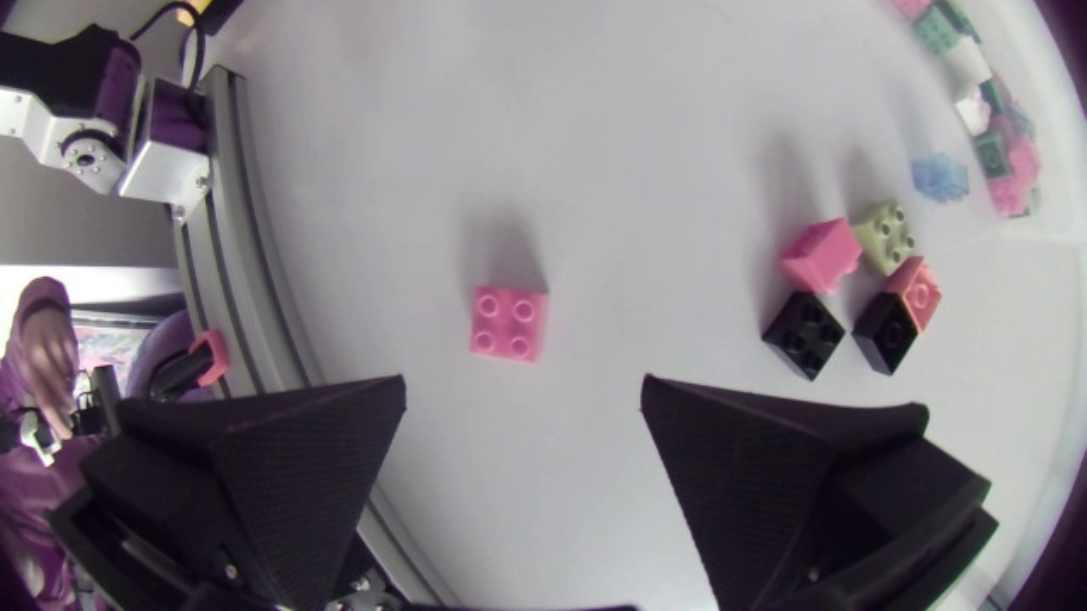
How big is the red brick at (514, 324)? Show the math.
True span ≈ 3.2 cm
Edge pixels: (471, 319), (542, 328)
Apparent span = √((542 − 471)² + (328 − 319)²) = 72 px
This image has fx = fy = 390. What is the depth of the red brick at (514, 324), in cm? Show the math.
Depth = focal length × true span ÷ apparent span = 390 × 3.2 ÷ 72 = 17.3 cm
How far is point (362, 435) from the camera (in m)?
0.079
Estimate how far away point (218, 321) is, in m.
0.185
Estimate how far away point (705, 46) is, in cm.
16.8
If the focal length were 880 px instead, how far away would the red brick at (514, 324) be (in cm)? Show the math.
Depth = focal length × true span ÷ apparent span = 880 × 3.2 ÷ 72 = 39.1 cm
